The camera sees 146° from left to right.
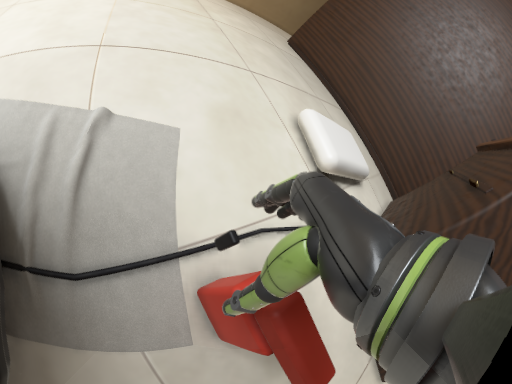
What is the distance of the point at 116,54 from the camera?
36.9 cm

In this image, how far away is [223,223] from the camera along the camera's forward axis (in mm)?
370

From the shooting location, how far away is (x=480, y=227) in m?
0.234

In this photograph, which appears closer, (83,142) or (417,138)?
(83,142)

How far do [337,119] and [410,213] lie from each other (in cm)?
81.6

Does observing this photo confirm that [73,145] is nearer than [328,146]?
Yes

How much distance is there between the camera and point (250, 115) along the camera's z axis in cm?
58.5

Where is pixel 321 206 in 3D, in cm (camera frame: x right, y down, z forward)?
(3.4, 0.8, 10.0)

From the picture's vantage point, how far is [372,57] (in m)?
1.182

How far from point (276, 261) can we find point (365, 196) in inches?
37.27

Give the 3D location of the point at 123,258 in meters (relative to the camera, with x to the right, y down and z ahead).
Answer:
(-0.193, 0.097, 0.237)

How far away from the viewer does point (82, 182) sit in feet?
0.769

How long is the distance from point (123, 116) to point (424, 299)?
1.531 ft

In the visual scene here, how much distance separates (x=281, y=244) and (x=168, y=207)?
0.877ft

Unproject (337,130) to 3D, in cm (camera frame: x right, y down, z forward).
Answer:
(34.1, -25.7, 76.5)

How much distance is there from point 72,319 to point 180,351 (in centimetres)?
16.5

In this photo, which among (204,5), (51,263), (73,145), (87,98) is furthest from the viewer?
(204,5)

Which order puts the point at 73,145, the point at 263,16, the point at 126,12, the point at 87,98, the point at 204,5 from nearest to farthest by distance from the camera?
1. the point at 73,145
2. the point at 87,98
3. the point at 126,12
4. the point at 204,5
5. the point at 263,16

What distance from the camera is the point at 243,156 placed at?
19.04 inches

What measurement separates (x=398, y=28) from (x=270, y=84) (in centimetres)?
137.6

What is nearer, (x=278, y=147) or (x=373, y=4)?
(x=278, y=147)

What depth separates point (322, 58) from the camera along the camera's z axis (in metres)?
1.501

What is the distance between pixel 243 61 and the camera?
76.6cm
